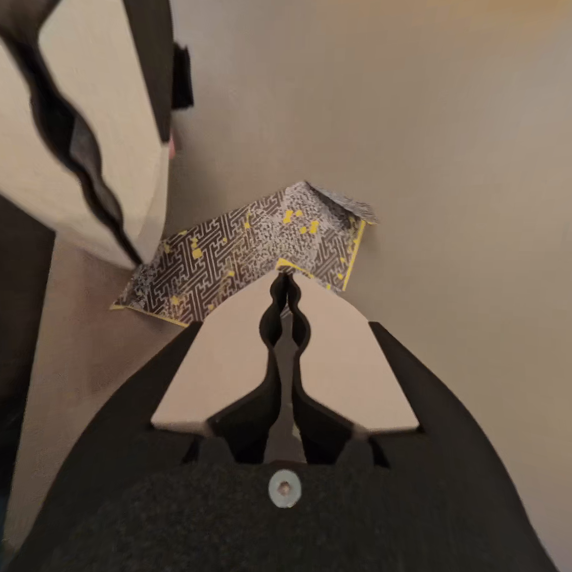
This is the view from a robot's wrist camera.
Point (477, 131) is more remote from the camera than point (79, 32) by 113 mm.
Point (244, 151) is more remote from the camera than point (38, 153) by 84 mm.
Point (570, 553) is more remote from the camera than point (98, 529) by 107 mm.
In this image, the depth of point (243, 290) is roughly 109 mm.
A straight line from point (98, 529) to point (570, 553) would be 249 mm long.
